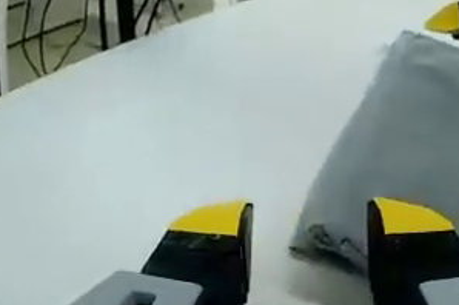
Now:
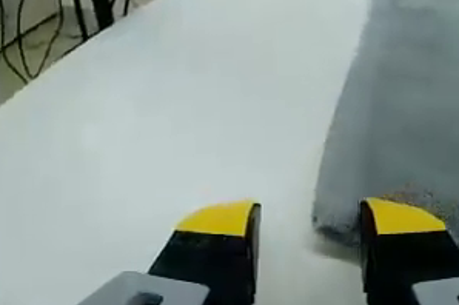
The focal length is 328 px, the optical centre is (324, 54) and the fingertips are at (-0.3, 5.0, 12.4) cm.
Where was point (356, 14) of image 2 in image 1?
[368, 66]
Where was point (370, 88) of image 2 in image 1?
[368, 135]
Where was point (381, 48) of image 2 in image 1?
[386, 100]
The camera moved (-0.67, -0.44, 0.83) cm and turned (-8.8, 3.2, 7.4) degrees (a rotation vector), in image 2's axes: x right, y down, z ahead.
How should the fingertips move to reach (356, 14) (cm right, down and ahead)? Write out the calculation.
In image 1: (368, 66)
Lens distortion: small
Without the rotation = (368, 66) rotated by (8.8, -3.2, -7.4) degrees = (348, 11)
Shift in x = 348 - 356 = -8 px, too small to triangulate
Depth by eye ≈ 32.2 cm
Right of the camera = (x - centre x) × depth / focal length = (356 - 324) × 32.2 / 328 = 3.1 cm
Down from the camera = (y - centre y) × depth / focal length = (14 - 54) × 32.2 / 328 = -3.9 cm
From the fingertips = (right, down, depth) - fingertips = (3.1, -3.9, 32.2) - (-0.3, 5.0, 12.4) = (3.4, -8.9, 19.8) cm
Would the fingertips close on that exact spot? no
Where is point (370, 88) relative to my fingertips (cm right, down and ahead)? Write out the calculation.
In image 1: (368, 135)
Lens distortion: too large to triangulate
Depth by eye ≈ 20.5 cm
Right of the camera = (x - centre x) × depth / focal length = (370 - 324) × 20.5 / 328 = 2.9 cm
Down from the camera = (y - centre y) × depth / focal length = (88 - 54) × 20.5 / 328 = 2.1 cm
From the fingertips = (right, down, depth) - fingertips = (2.9, 2.1, 20.5) - (-0.3, 5.0, 12.4) = (3.2, -2.9, 8.1) cm
Would the fingertips close on that exact spot? no
